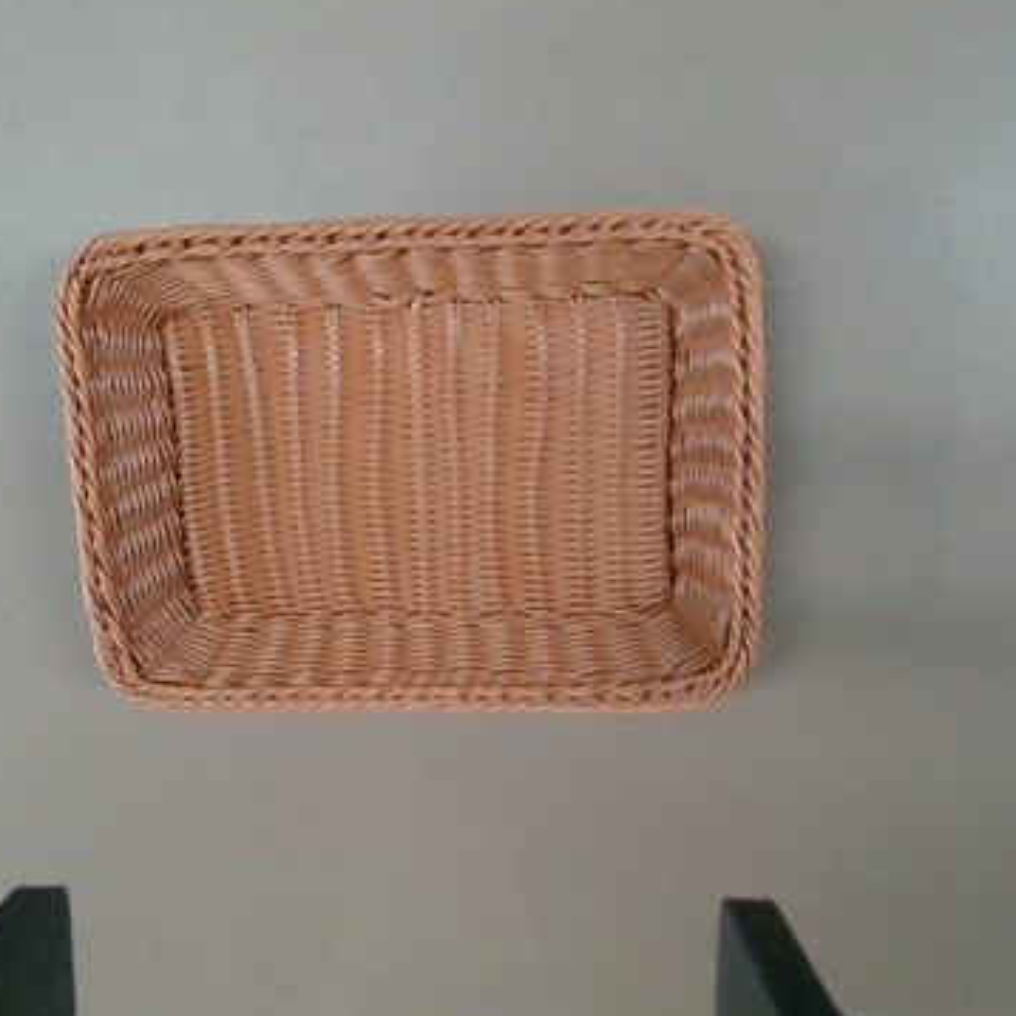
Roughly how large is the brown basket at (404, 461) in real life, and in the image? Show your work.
Physical size ≈ 34.4 cm
Edges: (72, 461), (762, 461)
Apparent size = 762 − 72 = 690 px
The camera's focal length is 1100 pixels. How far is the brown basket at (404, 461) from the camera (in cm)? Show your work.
Distance from the camera = focal length × physical size / apparent size = 1100 × 34.4 / 690 = 54.8 cm
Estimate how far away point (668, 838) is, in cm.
63.8
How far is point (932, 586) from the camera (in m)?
0.600
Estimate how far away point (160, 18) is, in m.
0.568
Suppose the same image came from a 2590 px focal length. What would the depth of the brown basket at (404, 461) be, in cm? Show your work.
Distance from the camera = focal length × physical size / apparent size = 2590 × 34.4 / 690 = 129.1 cm
